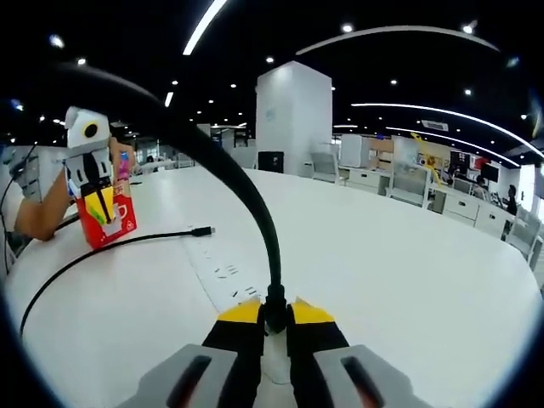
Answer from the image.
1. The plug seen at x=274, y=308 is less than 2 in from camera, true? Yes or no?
no
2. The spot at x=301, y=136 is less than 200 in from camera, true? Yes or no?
yes
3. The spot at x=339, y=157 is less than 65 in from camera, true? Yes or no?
no
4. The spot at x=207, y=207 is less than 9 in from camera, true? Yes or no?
no
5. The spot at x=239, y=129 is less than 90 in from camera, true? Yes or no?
no
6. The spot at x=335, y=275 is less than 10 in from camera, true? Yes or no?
yes
